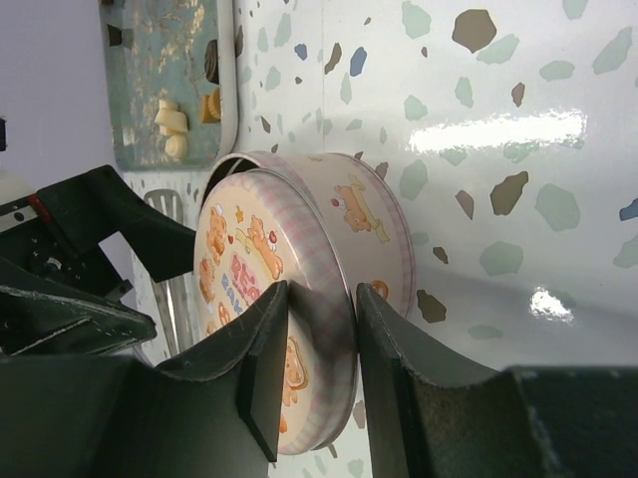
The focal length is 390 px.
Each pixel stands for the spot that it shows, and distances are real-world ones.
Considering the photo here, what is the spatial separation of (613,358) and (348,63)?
7.46 inches

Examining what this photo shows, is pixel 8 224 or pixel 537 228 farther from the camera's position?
pixel 8 224

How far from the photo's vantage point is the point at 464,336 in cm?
18.5

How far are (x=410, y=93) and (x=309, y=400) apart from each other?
0.148 meters

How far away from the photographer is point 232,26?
0.317 metres

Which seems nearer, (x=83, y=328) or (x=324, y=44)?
(x=83, y=328)

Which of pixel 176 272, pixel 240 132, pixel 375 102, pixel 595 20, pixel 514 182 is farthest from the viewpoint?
pixel 240 132

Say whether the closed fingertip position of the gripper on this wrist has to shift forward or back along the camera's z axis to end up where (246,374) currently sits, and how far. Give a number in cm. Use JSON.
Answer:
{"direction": "back", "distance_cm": 7.8}

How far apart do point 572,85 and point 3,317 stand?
0.951 ft

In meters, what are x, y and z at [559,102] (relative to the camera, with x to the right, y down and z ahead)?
(0.084, -0.052, 0.141)

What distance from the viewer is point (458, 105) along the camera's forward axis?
0.173 metres

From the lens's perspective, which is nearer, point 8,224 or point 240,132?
point 8,224

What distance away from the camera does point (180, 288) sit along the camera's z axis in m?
0.509

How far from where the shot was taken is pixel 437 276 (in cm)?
19.3

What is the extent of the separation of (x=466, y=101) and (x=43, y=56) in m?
0.775

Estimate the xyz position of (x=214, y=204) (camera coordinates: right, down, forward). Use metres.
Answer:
(-0.056, -0.020, 0.194)

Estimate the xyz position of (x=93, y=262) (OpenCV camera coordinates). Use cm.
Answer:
(-17.6, 1.3, 29.2)

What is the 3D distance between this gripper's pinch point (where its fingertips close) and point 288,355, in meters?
0.029

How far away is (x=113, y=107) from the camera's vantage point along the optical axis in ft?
2.090

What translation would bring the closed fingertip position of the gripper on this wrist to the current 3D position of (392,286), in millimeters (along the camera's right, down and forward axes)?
(33, 2, 41)

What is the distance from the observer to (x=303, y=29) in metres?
0.251

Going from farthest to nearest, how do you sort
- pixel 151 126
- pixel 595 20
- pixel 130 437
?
pixel 151 126
pixel 595 20
pixel 130 437

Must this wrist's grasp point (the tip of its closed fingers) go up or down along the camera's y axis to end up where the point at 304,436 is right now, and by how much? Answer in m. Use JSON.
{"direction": "down", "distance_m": 0.058}

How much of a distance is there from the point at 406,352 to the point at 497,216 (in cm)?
10.5

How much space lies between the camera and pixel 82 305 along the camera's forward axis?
8.10 inches

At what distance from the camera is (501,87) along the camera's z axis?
0.156 meters

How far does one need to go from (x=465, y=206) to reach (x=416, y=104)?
2.22 inches
